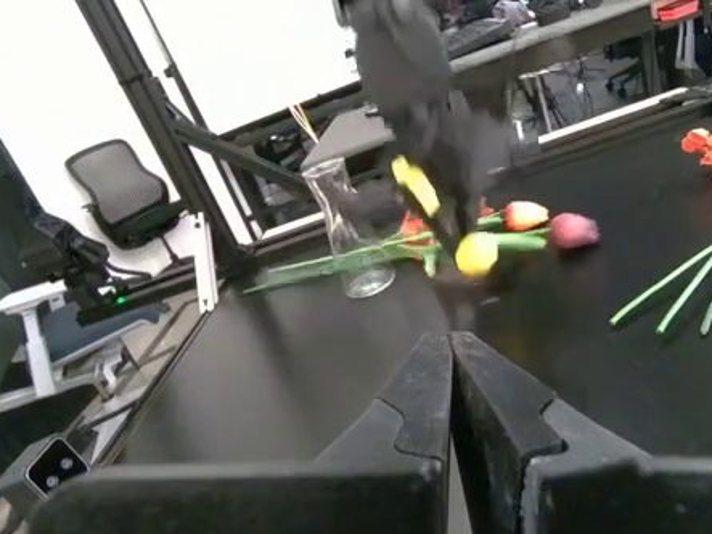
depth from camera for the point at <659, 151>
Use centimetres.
61 centimetres.
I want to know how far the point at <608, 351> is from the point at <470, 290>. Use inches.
7 inches.
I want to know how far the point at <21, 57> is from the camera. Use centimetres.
343 centimetres.
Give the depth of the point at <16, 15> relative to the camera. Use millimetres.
3336 millimetres.
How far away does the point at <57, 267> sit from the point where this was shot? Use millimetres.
872 millimetres.
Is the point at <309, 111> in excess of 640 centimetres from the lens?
Nope.
